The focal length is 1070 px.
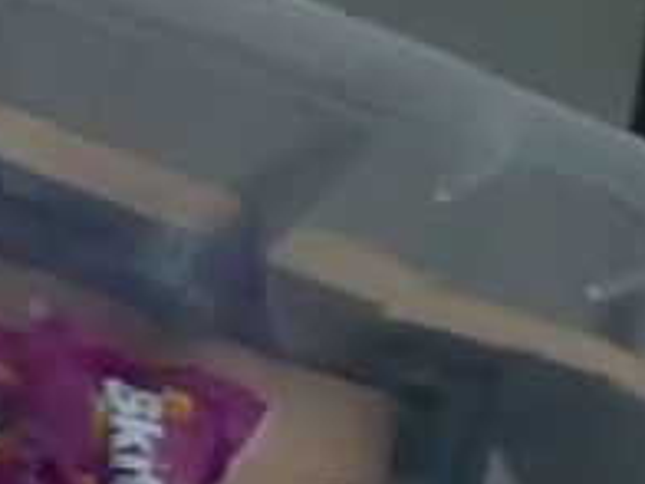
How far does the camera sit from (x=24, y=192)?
26.8 centimetres

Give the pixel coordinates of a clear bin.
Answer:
(610, 317)

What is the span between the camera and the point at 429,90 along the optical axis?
0.167m

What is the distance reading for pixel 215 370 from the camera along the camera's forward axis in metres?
0.299

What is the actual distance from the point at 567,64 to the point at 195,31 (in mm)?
1455

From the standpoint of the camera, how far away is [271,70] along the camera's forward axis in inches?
6.15

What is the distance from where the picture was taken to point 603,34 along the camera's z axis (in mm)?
1596

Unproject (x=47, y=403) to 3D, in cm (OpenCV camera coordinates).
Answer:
(-7.0, 4.1, 26.3)

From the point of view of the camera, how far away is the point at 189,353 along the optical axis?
0.974 feet

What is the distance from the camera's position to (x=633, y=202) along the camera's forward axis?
0.179m

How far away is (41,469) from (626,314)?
138 mm

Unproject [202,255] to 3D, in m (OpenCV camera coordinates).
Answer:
(-0.032, 0.003, 0.283)

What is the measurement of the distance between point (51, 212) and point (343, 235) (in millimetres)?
82

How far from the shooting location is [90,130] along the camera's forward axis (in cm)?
28.7

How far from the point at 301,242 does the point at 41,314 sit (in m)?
0.073
